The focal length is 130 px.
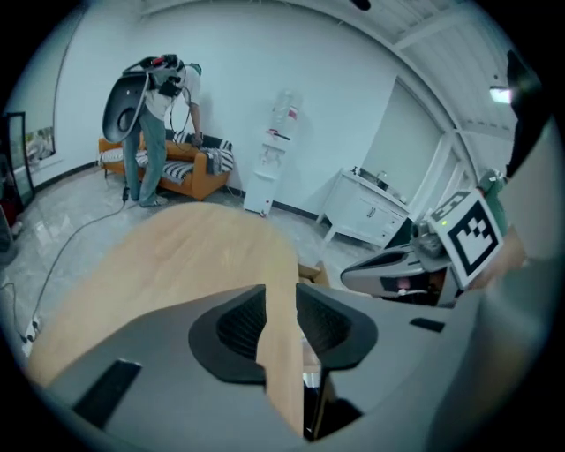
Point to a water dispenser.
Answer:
(274, 149)

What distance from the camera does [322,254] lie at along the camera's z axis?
4.240ft

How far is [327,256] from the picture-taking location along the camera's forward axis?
129.4cm

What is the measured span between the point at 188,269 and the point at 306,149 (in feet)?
5.356

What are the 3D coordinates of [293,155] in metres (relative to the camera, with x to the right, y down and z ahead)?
(0.159, -0.800, 1.495)

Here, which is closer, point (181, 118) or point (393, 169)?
point (181, 118)

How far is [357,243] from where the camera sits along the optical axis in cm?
179.2

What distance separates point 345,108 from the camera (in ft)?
3.913

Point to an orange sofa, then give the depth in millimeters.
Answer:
(208, 182), 1101 millimeters

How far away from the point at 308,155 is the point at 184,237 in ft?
5.137

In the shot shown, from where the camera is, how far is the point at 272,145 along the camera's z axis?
1.154 m

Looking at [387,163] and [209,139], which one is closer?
[209,139]

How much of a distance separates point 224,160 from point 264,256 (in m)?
1.172

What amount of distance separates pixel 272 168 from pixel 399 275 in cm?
133.1

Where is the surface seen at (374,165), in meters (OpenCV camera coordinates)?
(1.425, -0.858, 1.671)

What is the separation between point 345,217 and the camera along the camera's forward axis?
137.9 cm

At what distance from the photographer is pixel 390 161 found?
63.77 inches

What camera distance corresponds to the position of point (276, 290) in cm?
30.3
